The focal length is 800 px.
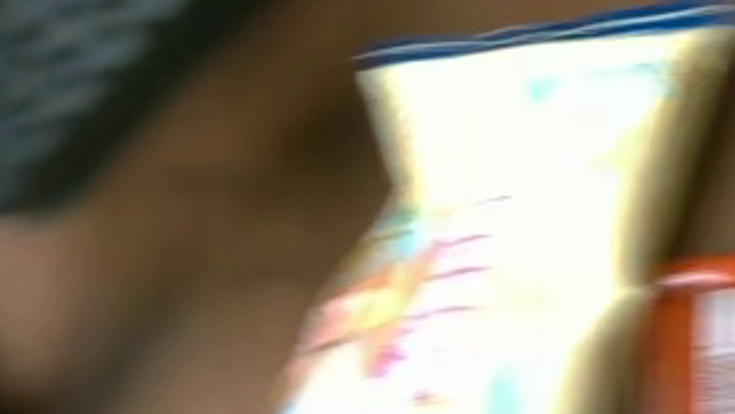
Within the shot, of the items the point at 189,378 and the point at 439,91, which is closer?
the point at 439,91

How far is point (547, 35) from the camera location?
0.882 ft

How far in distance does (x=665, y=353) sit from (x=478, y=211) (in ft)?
0.253

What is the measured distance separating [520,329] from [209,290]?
206 millimetres

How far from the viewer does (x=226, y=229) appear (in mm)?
409

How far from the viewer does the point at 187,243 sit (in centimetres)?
42.3

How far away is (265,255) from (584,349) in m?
0.193

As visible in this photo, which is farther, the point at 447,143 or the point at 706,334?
the point at 447,143

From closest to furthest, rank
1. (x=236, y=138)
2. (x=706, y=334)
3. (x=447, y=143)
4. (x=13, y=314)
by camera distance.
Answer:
(x=706, y=334)
(x=447, y=143)
(x=236, y=138)
(x=13, y=314)

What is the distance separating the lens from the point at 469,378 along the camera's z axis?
0.233 m

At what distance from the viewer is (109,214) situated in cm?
47.9

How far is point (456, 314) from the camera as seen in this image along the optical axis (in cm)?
24.7

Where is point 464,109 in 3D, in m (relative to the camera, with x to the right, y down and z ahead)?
(0.036, -0.036, 0.292)

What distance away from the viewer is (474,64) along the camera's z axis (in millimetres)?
291

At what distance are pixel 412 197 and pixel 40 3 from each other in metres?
0.261

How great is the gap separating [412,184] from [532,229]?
0.258ft

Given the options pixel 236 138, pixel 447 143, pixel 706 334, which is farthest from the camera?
pixel 236 138

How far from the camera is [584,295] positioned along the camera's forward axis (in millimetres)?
226

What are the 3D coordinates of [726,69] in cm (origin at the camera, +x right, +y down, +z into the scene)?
(13.0, -5.0, 27.3)

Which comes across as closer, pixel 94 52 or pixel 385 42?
pixel 385 42

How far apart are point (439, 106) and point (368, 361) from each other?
0.101 meters

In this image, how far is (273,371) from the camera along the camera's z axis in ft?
1.151

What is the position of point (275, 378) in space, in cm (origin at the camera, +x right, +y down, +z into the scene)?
(-3.8, 7.4, 34.8)
